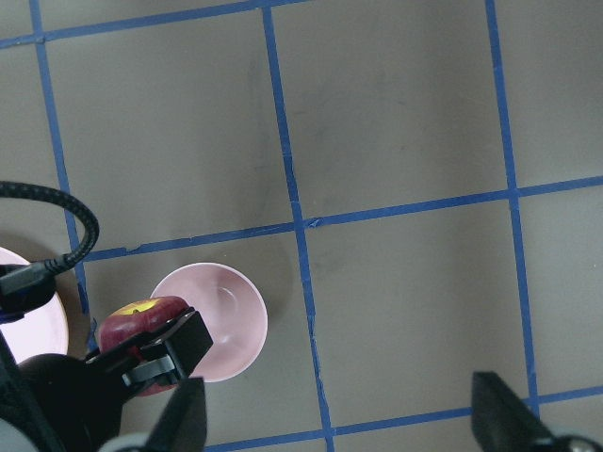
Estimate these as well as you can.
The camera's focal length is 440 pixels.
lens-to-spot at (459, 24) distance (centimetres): 46
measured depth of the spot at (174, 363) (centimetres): 27
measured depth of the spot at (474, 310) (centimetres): 48
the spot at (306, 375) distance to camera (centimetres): 48
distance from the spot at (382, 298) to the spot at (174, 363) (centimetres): 27
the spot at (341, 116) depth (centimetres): 46
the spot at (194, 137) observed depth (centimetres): 46
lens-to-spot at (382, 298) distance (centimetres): 48
